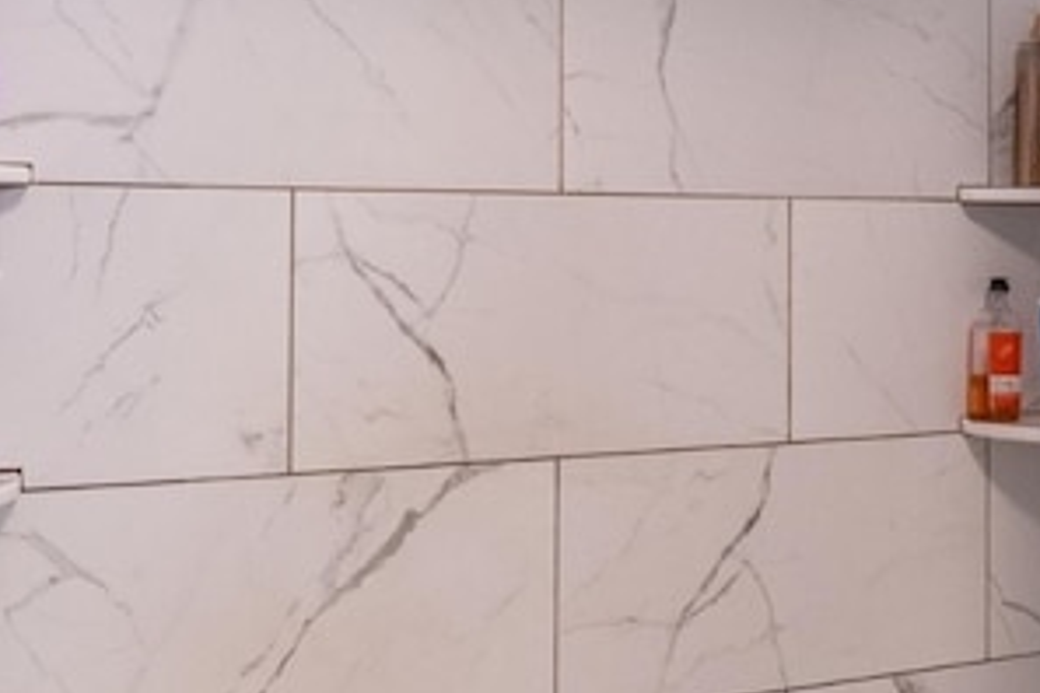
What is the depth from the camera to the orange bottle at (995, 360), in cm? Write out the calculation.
Opposite edges: (995, 277), (994, 425)
Real span across the view ~ 19.1 cm
Span in pixels = sqrt((995 - 994)**2 + (425 - 277)**2) = 148 px
Focal length ~ 1480 px
Depth = focal length * real span / span in pixels = 1480 * 19.1 / 148 = 191.0 cm
